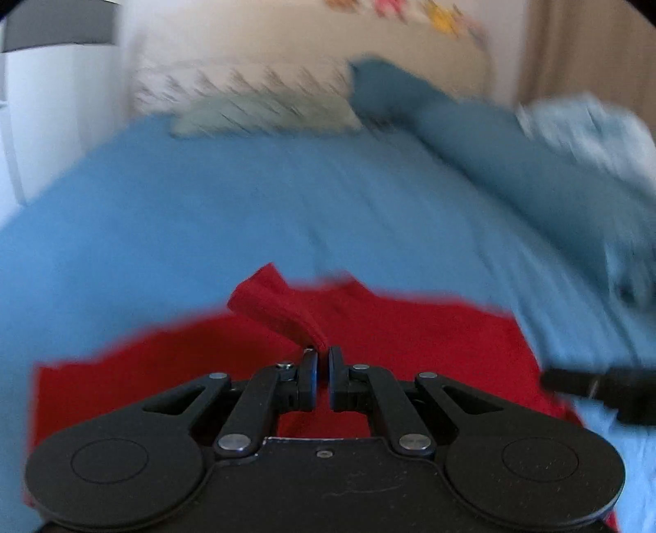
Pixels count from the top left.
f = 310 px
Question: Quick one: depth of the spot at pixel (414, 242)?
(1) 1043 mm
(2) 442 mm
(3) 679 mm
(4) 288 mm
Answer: 2

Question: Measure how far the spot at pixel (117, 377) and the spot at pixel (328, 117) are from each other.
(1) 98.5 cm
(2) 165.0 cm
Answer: 1

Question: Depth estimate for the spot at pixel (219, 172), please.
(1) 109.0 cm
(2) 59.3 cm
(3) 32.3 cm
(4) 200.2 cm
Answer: 2

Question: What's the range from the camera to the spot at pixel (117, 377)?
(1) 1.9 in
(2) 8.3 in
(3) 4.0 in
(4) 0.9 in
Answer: 2

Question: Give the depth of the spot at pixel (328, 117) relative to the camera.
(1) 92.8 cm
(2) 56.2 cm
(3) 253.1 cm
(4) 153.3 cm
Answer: 1

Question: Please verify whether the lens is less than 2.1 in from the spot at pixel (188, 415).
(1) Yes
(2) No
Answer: 2

